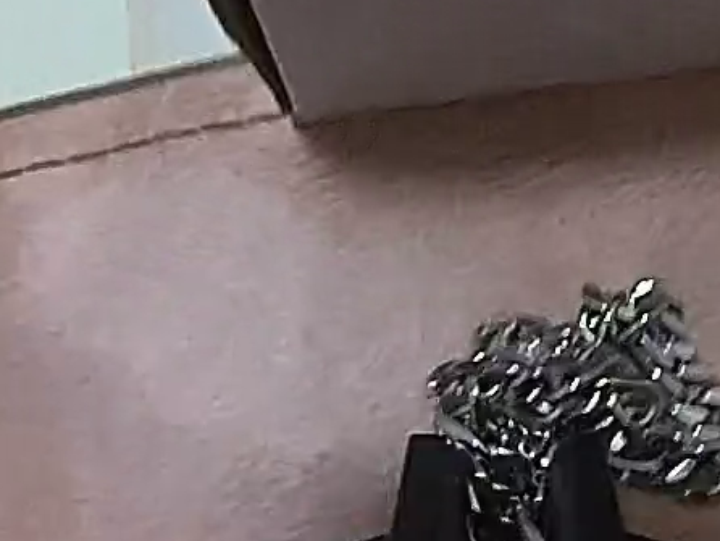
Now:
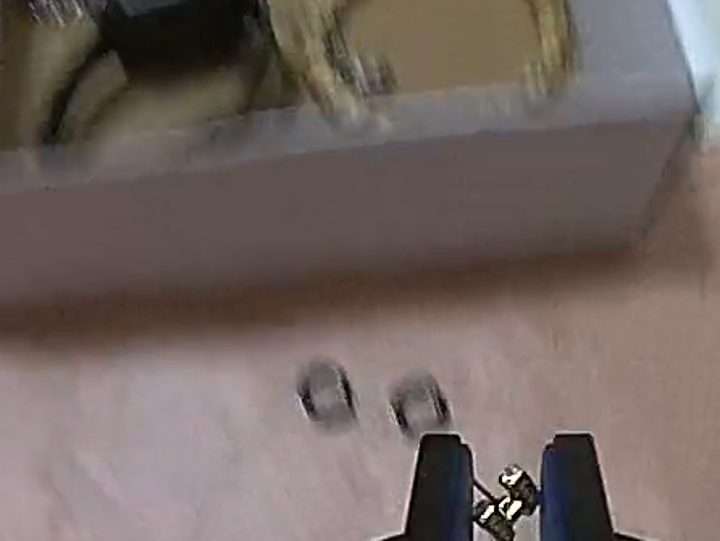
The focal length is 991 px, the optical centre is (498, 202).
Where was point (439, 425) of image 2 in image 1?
out of view
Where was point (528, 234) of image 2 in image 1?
out of view
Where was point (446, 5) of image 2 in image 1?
out of view
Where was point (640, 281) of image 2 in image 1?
out of view
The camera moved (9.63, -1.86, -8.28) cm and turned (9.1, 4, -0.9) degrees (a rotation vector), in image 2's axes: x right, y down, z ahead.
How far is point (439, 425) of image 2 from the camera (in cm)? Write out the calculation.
Match in image 1: out of view, so can't triangulate
Depth by eye ≈ 22.9 cm
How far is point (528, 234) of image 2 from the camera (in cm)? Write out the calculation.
Match in image 1: out of view, so can't triangulate
Depth by eye ≈ 24.0 cm
